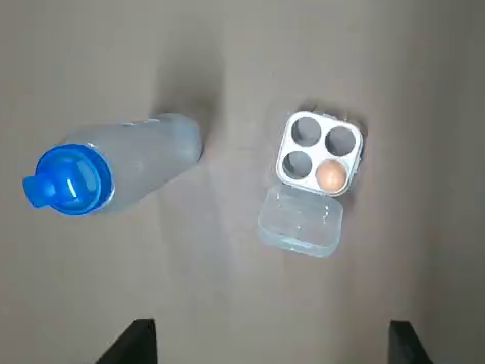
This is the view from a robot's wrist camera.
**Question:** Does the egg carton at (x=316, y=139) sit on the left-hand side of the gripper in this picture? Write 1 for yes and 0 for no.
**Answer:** 0

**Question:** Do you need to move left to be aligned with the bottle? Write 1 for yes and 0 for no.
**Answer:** 1

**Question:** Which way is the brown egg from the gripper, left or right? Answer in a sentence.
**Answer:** To reach the brown egg, the hand has to go right.

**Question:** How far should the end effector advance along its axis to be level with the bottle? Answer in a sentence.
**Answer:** Measured along the approach axis, the fingertips are short of the bottle by 19.8 cm.

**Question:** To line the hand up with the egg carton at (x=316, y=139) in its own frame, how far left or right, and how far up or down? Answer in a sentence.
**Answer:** The alignment correction needed for the egg carton at (x=316, y=139) in the end effector's frame is 2.9 cm right and 8.2 cm up.

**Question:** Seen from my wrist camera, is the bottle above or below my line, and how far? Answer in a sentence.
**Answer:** Measured in the wrist cam image, the bottle's vertical distance from the end effector's aim line is 5.3 cm up.

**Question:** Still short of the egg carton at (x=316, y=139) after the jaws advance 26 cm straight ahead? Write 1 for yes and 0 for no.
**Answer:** 1

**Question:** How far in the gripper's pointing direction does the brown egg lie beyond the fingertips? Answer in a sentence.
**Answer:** Along the tool axis, the brown egg sits beyond the tool tip by 36.9 cm.

